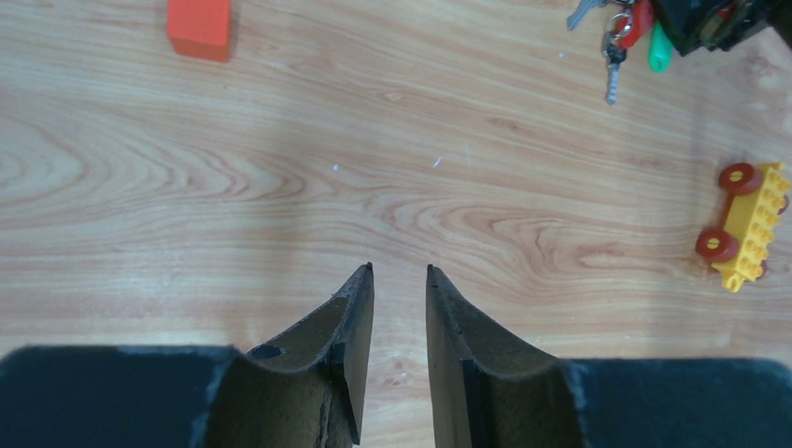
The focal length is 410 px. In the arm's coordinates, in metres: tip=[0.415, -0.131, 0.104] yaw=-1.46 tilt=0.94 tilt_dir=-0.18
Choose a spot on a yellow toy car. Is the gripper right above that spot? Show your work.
Yellow toy car: pixel (748, 224)
Spot straight below the gripper: (342, 256)
Gap right in the image ≈ 0.341 m
Gap up in the image ≈ 0.023 m
Image right, in the arm's axes = (cos(yaw), sin(yaw)) = (cos(-1.46), sin(-1.46)) = (0.111, -0.994)
Image up, in the arm's axes = (-sin(yaw), cos(yaw)) = (0.994, 0.111)
Move = gap right × image right + gap up × image up = 0.341 × (0.111, -0.994) + 0.023 × (0.994, 0.111) = (0.061, -0.336) m
Target = tip + move = (0.415, -0.131) + (0.061, -0.336) = (0.476, -0.467) m
Distance to move = √(0.061² + (-0.336)²) = 0.341 m
Lined up (within 0.02 m)? 0.341 ≥ 0.02, so no
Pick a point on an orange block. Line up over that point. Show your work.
Orange block: pixel (199, 27)
Spot straight below the gripper: (342, 256)
Gap right in the image ≈ -0.073 m
Gap up in the image ≈ 0.105 m
Image right, in the arm's axes = (cos(yaw), sin(yaw)) = (cos(-1.46), sin(-1.46)) = (0.111, -0.994)
Image up, in the arm's axes = (-sin(yaw), cos(yaw)) = (0.994, 0.111)
Move = gap right × image right + gap up × image up = -0.073 × (0.111, -0.994) + 0.105 × (0.994, 0.111) = (0.096, 0.084) m
Target = tip + move = (0.415, -0.131) + (0.096, 0.084) = (0.511, -0.047) m
Distance to move = √(0.096² + 0.084²) = 0.128 m
Lined up already (within 0.02 m)? 0.128 ≥ 0.02, so no
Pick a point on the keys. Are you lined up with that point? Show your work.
Keys: pixel (625, 41)
Spot straight below the gripper: (342, 256)
Gap right in the image ≈ 0.211 m
Gap up in the image ≈ 0.159 m
Image right, in the arm's axes = (cos(yaw), sin(yaw)) = (cos(-1.46), sin(-1.46)) = (0.111, -0.994)
Image up, in the arm's axes = (-sin(yaw), cos(yaw)) = (0.994, 0.111)
Move = gap right × image right + gap up × image up = 0.211 × (0.111, -0.994) + 0.159 × (0.994, 0.111) = (0.181, -0.192) m
Target = tip + move = (0.415, -0.131) + (0.181, -0.192) = (0.596, -0.323) m
Distance to move = √(0.181² + (-0.192)²) = 0.264 m
Lined up (within 0.02 m)? 0.264 ≥ 0.02, so no
